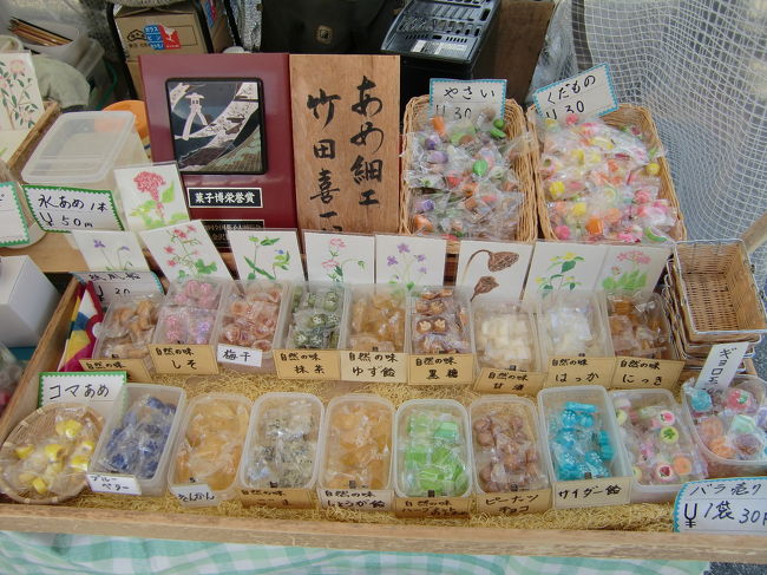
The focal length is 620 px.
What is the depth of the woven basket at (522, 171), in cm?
101.2
